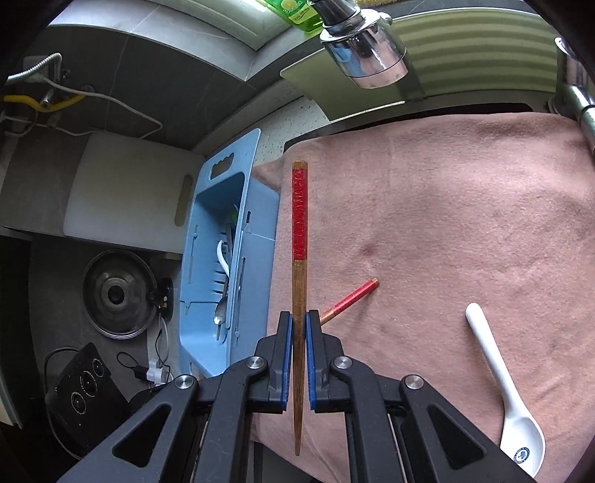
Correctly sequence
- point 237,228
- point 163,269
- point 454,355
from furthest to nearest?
point 163,269 → point 237,228 → point 454,355

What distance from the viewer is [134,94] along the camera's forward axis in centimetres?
27.4

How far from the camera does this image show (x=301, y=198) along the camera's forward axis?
4.08 inches

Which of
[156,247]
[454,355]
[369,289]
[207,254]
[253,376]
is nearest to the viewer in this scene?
[253,376]

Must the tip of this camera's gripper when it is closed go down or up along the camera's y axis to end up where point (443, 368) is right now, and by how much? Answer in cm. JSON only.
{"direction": "down", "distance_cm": 4.6}

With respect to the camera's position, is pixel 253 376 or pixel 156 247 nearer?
pixel 253 376

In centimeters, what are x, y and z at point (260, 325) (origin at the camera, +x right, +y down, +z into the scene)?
(-4.8, 8.3, 27.2)

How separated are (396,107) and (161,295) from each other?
0.749 m

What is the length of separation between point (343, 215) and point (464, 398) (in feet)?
0.637

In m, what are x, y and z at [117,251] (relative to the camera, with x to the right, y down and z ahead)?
(-0.609, -0.022, 0.595)

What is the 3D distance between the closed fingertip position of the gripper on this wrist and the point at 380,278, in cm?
8.7

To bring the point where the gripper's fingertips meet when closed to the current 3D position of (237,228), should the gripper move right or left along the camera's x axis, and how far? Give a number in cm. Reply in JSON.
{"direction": "left", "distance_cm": 6.8}

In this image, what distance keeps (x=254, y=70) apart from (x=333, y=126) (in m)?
0.192

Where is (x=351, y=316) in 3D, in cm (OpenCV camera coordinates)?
(4.7, 5.2, 19.5)

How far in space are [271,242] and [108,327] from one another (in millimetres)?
706

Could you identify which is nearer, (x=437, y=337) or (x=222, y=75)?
(x=437, y=337)

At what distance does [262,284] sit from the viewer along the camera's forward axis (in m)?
0.274

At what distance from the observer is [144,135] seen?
419 millimetres

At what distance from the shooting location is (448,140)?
14.7cm

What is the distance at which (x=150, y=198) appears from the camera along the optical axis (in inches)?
18.41

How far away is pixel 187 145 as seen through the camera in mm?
502

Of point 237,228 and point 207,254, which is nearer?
point 237,228

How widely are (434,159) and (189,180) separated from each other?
567mm

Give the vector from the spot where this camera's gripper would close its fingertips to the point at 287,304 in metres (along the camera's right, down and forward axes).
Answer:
(-0.015, 0.016, 0.126)

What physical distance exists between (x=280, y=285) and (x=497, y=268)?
221mm

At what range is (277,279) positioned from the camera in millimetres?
272

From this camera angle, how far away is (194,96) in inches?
12.89
